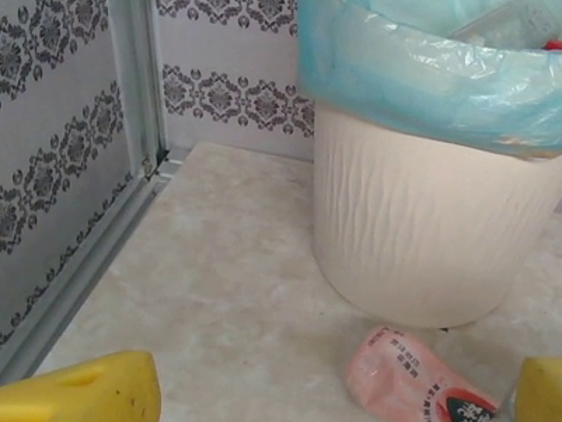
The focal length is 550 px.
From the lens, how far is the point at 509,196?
0.40 meters

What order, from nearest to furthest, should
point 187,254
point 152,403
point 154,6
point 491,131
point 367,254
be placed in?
1. point 152,403
2. point 491,131
3. point 367,254
4. point 187,254
5. point 154,6

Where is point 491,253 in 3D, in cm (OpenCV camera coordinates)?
(17.5, 3.5, 44.7)

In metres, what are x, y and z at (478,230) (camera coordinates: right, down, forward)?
(0.156, 0.016, 0.424)

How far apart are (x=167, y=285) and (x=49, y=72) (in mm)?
233

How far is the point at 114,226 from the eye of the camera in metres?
0.68

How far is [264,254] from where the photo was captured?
59.6 cm

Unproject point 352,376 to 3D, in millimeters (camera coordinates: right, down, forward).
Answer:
(59, 134, 452)

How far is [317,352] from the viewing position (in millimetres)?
509

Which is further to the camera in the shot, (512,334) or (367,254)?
(512,334)

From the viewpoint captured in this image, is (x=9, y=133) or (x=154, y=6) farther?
(x=154, y=6)

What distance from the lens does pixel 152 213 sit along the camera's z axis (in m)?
0.64

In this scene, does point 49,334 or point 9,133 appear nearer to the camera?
point 9,133

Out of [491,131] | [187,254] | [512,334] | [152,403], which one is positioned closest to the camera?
[152,403]

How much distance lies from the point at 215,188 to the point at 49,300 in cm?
21.3

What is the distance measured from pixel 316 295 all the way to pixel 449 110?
27.3 cm

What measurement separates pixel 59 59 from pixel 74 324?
25.1cm

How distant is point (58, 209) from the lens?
60.6cm

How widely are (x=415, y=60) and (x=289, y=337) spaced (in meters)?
0.29

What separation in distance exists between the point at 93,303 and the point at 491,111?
40.2cm

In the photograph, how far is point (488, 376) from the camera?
0.49m

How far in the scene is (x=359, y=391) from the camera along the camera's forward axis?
44.5 cm

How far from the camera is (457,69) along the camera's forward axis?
326mm
